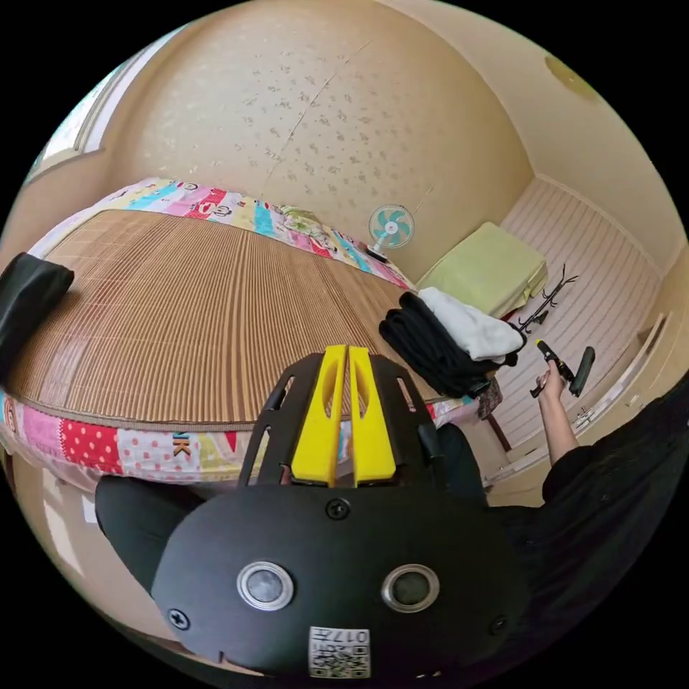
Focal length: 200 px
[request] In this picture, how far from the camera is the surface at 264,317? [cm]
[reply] about 45.9 cm
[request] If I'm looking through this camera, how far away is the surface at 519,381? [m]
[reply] about 2.011 m
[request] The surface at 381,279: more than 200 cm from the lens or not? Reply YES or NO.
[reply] NO
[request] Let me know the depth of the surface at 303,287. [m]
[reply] about 0.666 m
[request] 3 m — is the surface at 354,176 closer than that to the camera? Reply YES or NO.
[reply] YES
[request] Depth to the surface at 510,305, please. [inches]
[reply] about 73.4 in
